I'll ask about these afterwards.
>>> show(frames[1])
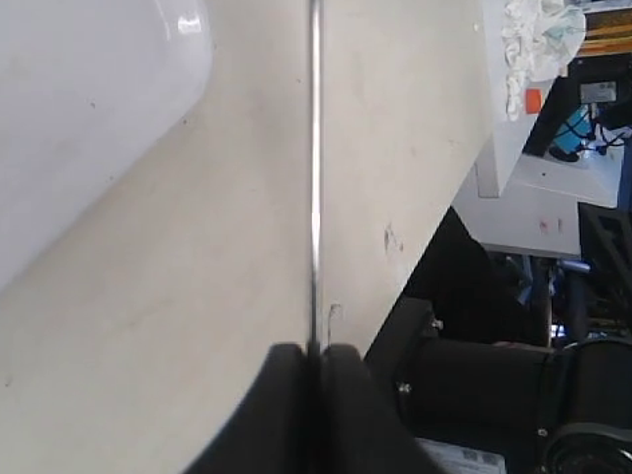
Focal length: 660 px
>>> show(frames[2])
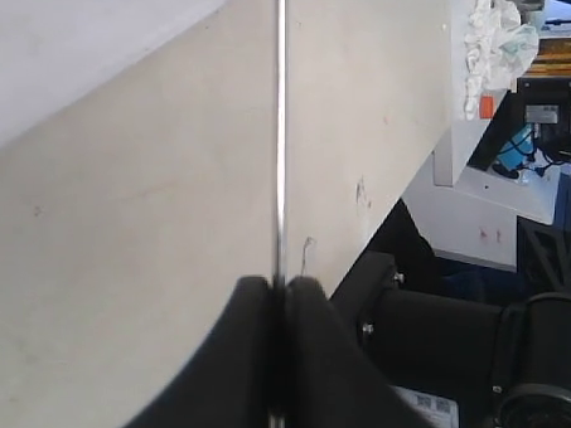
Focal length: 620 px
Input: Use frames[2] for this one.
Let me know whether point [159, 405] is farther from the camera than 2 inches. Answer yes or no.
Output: yes
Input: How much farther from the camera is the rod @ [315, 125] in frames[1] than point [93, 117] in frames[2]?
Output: 6.2 inches
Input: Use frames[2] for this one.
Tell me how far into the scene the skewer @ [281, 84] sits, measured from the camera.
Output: 14.2 inches
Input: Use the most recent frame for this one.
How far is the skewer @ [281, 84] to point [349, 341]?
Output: 11.1 inches
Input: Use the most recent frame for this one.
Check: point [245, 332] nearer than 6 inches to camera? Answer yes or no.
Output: yes
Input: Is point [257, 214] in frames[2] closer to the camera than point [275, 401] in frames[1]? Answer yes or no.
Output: no
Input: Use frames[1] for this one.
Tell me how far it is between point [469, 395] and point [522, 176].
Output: 45.7 inches
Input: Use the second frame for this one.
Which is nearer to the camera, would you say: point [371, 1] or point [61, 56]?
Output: point [61, 56]
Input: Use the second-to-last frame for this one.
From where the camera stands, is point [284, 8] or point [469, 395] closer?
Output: point [284, 8]
